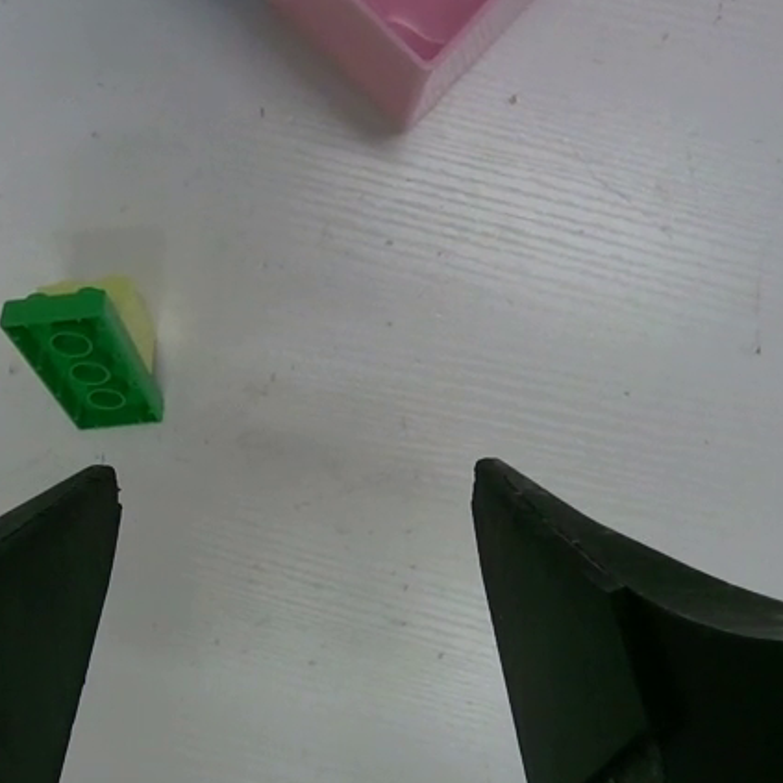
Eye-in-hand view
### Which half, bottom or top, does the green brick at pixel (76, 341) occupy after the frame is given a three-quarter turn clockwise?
bottom

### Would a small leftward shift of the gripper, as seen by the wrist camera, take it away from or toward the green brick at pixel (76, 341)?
toward

